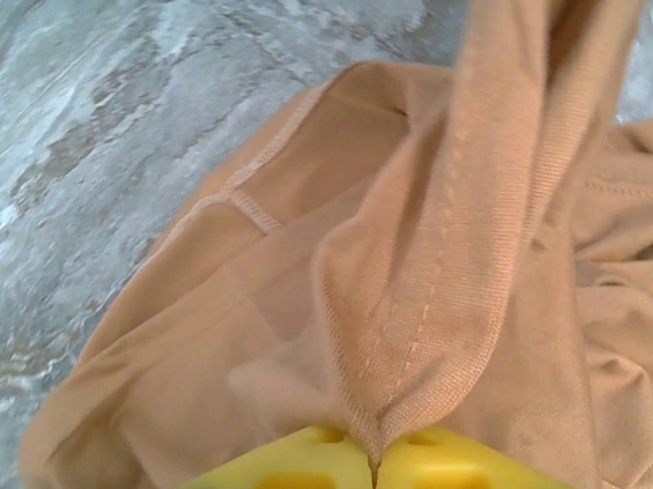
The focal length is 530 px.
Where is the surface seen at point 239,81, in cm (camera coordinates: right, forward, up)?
(-4.5, 28.1, 8.5)

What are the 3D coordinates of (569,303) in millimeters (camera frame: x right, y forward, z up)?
(61, 129, -15)

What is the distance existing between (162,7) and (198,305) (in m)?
0.196

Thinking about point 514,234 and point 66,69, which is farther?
point 66,69

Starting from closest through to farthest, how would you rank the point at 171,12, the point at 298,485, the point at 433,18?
the point at 298,485
the point at 433,18
the point at 171,12

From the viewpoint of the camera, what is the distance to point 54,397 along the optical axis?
0.682 feet

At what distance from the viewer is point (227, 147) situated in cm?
26.8

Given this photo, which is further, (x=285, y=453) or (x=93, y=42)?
(x=93, y=42)

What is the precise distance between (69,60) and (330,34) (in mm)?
169

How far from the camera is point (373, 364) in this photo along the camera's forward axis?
0.279 feet

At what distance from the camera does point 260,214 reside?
9.55 inches

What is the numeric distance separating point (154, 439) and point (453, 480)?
171mm

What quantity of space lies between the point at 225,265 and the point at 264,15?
0.147m

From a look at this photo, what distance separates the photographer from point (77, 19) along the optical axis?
346 millimetres

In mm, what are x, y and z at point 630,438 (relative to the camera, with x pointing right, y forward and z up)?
(83, 137, -53)

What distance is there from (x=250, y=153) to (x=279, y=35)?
0.074 meters

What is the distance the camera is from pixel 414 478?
6.9 cm

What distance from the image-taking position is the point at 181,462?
20.2 cm

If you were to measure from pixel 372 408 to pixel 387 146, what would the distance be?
0.168 meters

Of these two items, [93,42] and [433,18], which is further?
[93,42]

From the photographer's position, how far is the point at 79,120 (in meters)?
0.310

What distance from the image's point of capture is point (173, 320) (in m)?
0.234

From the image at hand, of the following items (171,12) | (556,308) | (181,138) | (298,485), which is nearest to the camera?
(298,485)
